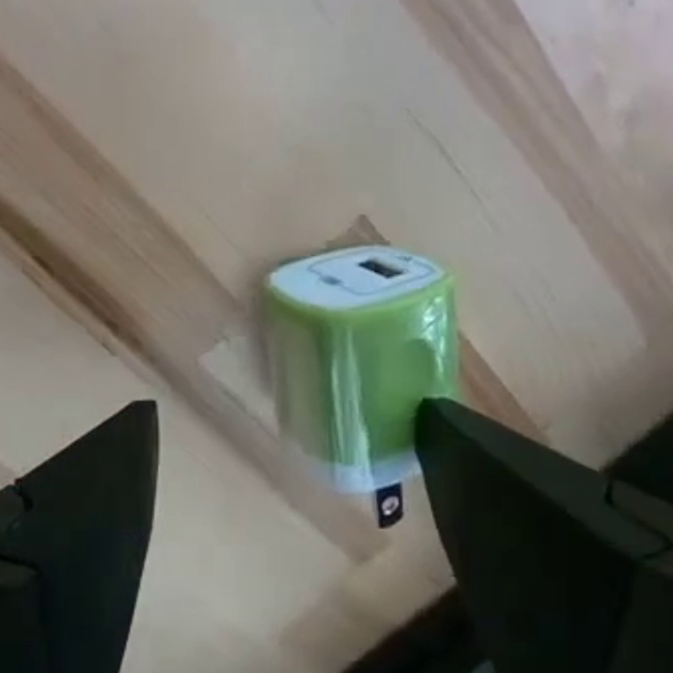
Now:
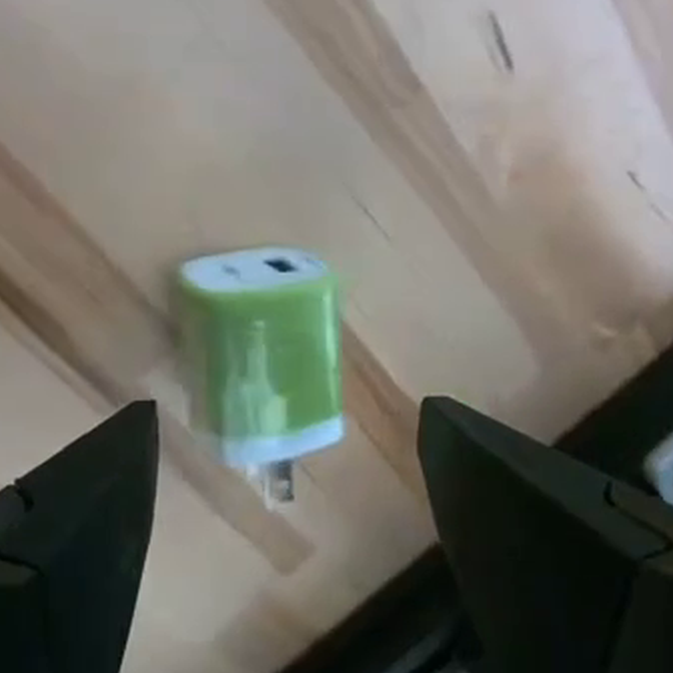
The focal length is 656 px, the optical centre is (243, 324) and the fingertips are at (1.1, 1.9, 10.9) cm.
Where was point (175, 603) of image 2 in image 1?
[237, 597]
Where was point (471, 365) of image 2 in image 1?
[569, 339]
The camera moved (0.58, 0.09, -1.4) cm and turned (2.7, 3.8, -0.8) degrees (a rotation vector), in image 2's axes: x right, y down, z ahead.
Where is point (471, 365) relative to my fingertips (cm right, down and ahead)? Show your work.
Match in image 1: (569, 339)
Lens distortion: small
With the camera's turn undone = (569, 339) rotated by (-2.7, -3.8, 0.8) degrees = (517, 373)
Disparity in x = 517 - 471 = 46 px
Pixels from centre = 517 - 243 = 274 px
Depth = (focal length * move right - pixels from centre * move ahead) / disparity = (656 * 0.58 - 274 * (-1.4)) / 46 = (380.48 - (-383.6)) / 46 = 764.08 / 46 = 16.6 cm
Right of the camera = (x - centre x) * depth / focal length = (471 - 243) * 16.6 / 656 = 5.8 cm
Down from the camera = (y - centre y) * depth / focal length = (365 - 324) * 16.6 / 656 = 1.0 cm
From the fingertips = (right, down, depth) - fingertips = (5.8, 1.0, 16.6) - (1.1, 1.9, 10.9) = (4.7, -0.9, 5.7) cm
Between the fingers? no
